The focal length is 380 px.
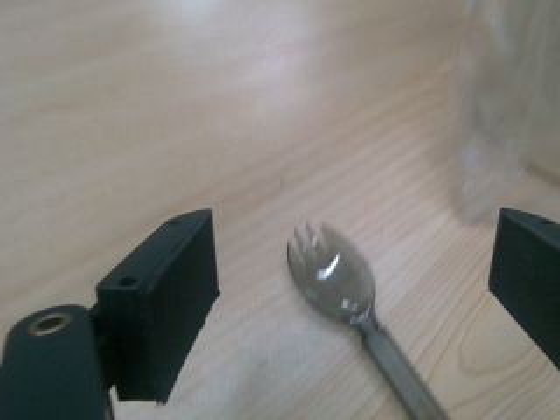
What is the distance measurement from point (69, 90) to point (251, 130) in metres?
0.12

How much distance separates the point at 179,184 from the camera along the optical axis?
0.20 m

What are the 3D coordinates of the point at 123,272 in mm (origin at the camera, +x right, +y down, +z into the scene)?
(-28, 11, 72)

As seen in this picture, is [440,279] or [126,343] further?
[440,279]

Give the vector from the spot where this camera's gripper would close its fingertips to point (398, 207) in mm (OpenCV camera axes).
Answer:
(40, -9, 78)

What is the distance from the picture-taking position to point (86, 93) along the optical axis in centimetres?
24.0

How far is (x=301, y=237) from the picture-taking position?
181 millimetres

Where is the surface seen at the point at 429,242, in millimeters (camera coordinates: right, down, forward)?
(73, 16, 178)

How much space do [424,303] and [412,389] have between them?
1.45 inches

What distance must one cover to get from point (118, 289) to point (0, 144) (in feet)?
0.66

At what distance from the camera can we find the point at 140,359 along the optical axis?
0.225 ft

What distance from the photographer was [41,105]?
0.767 ft

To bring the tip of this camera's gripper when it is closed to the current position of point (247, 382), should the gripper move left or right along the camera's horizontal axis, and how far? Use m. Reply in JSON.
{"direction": "left", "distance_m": 0.032}

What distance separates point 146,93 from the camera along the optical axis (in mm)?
240

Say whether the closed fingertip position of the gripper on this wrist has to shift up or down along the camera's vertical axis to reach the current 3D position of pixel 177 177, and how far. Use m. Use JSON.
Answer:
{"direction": "up", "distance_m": 0.024}

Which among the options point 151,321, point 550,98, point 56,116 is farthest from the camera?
point 56,116

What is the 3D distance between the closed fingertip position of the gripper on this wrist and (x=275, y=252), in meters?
0.07

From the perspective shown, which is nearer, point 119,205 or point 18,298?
point 18,298

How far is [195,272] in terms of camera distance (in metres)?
0.09

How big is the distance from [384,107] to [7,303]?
0.703ft

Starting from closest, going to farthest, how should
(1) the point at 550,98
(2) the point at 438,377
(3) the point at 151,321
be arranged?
(3) the point at 151,321 → (2) the point at 438,377 → (1) the point at 550,98

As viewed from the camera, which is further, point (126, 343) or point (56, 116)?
point (56, 116)

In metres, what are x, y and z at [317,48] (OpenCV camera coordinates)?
(0.027, -0.114, 0.266)

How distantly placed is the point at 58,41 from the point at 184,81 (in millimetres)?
98

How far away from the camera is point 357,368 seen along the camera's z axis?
0.483ft

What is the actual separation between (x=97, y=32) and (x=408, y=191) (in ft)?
0.78

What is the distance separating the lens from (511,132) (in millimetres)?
183
